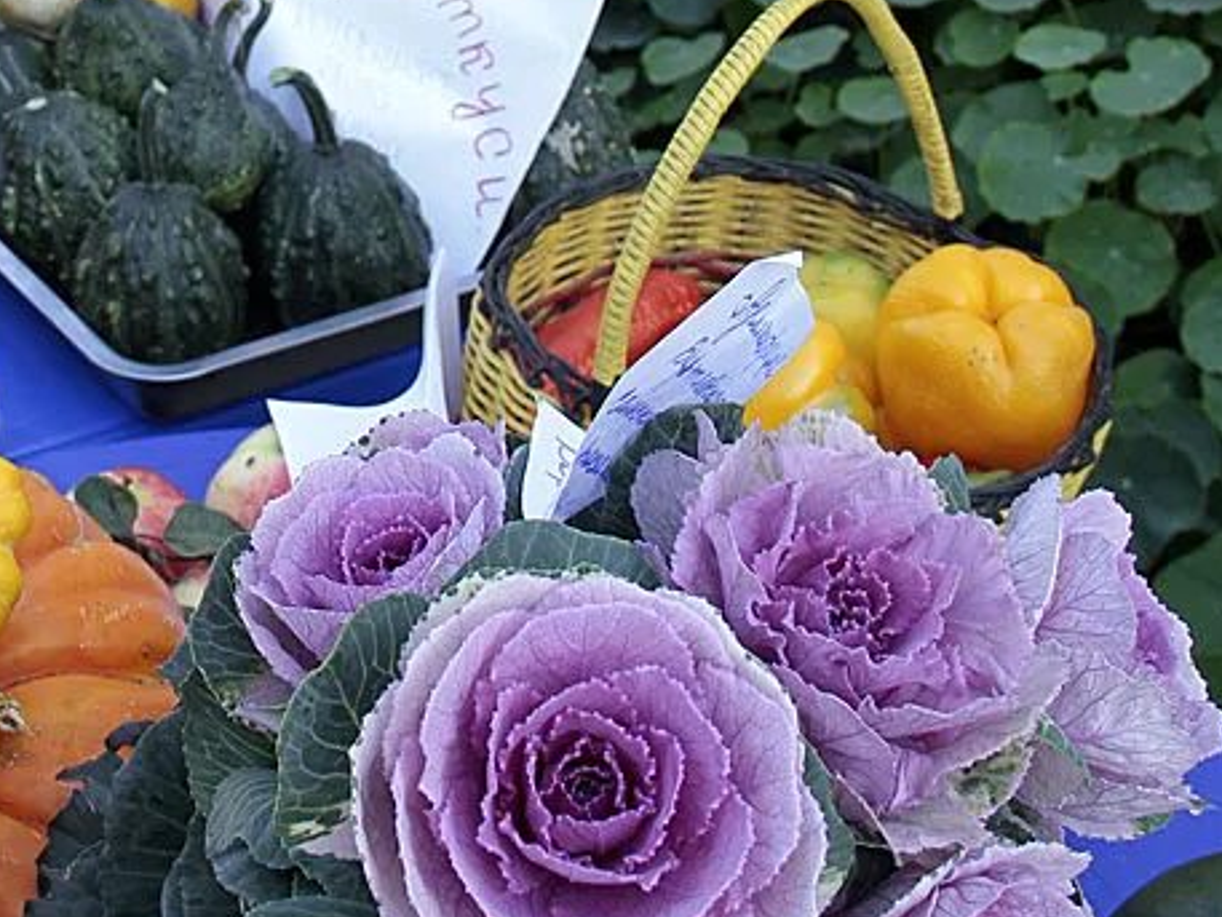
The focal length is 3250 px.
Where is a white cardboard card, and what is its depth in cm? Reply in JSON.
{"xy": [421, 22], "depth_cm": 178.3}
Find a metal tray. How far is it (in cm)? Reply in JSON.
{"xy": [68, 324], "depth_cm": 174.5}
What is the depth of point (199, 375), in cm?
170.7
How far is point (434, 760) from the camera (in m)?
1.057
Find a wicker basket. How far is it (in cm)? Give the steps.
Pixel: (723, 241)
Endpoints: (482, 284), (963, 199)
Size in the image = √((963 − 482)² + (284 − 199)²) = 488 px
Actual size ≈ 24.3 cm
Distance = focal length × actual size ÷ size in the image = 3250 × 24.3 ÷ 488 = 161.8 cm
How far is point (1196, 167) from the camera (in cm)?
219.6
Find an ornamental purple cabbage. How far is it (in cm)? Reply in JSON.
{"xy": [592, 840], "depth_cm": 105.3}
